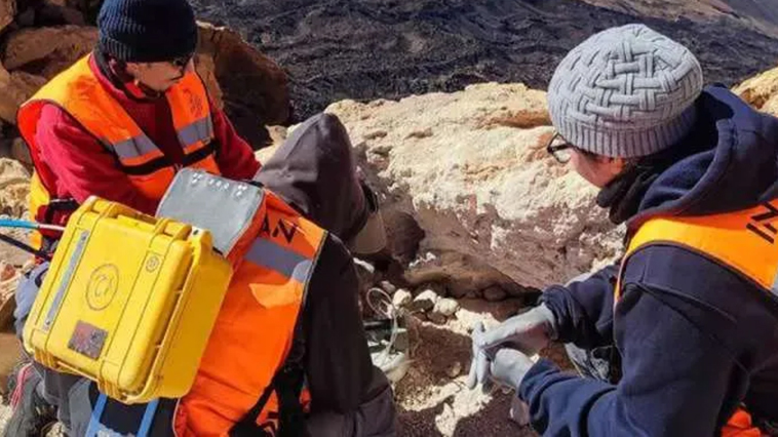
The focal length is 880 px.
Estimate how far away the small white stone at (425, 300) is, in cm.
327.0
